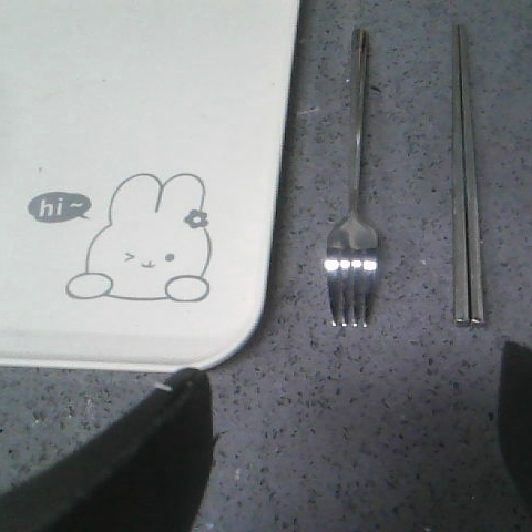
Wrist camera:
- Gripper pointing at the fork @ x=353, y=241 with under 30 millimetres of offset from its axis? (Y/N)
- Y.
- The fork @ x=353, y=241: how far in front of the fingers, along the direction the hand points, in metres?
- 0.155 metres.
